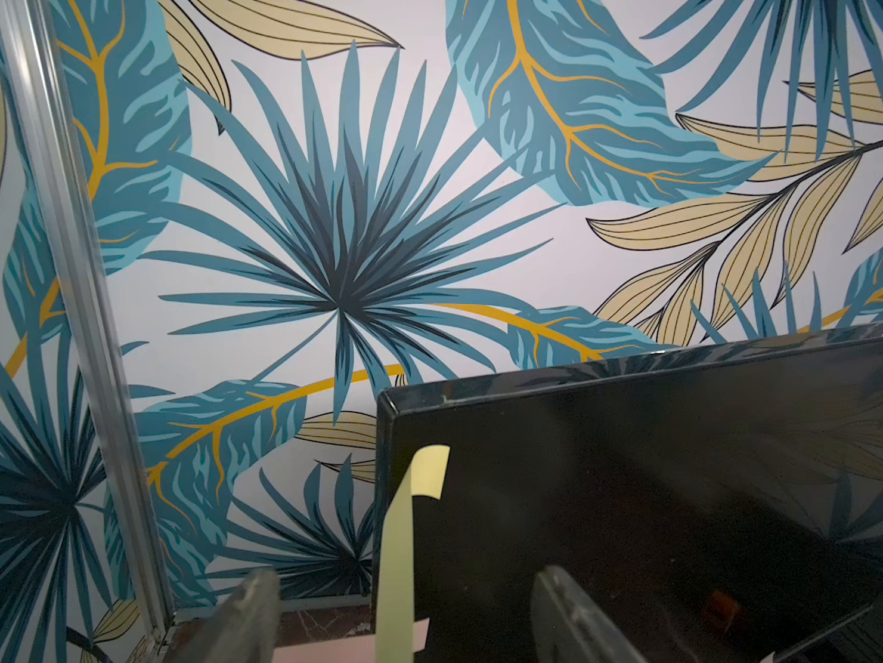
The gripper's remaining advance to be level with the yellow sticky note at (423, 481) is forty-seven millimetres.
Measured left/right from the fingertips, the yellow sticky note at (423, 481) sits seven millimetres to the right.
